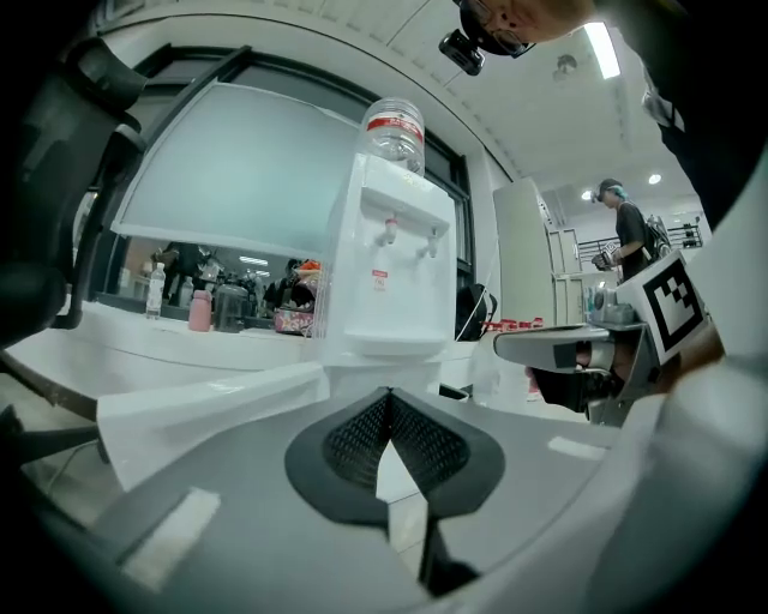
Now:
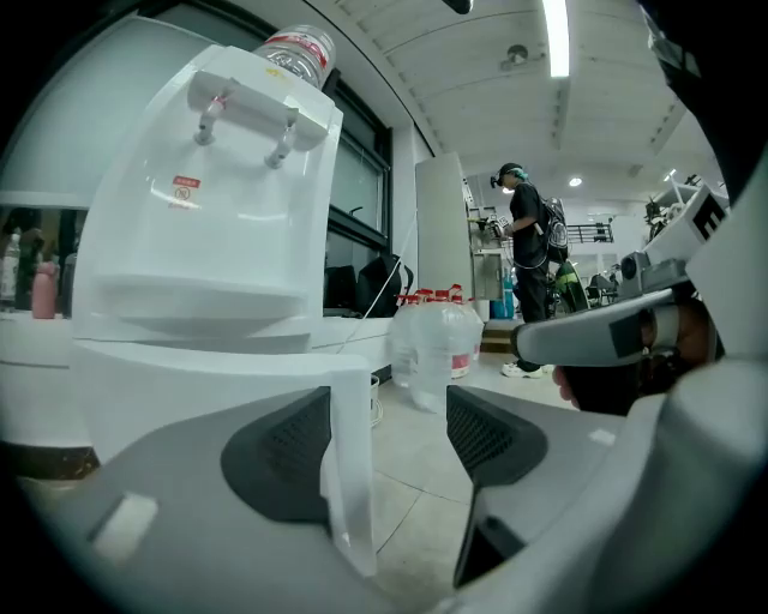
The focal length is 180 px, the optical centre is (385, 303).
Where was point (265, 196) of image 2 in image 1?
[421, 278]
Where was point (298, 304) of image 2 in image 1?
[442, 344]
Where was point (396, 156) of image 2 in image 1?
[473, 184]
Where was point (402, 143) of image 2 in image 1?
[477, 170]
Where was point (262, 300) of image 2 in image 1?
[432, 345]
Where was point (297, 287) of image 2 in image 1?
[443, 336]
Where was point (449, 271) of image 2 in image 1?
[531, 298]
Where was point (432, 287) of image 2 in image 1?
[516, 317]
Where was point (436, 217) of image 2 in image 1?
[517, 244]
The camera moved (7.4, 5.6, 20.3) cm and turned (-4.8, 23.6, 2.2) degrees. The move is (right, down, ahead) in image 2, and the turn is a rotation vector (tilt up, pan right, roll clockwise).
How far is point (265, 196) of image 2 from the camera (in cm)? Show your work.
In image 1: (421, 278)
Lens distortion: too large to triangulate
Depth ≈ 20.2 cm
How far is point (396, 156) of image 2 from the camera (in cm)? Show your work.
In image 1: (473, 184)
Lens distortion: too large to triangulate
Depth ≈ 158.3 cm
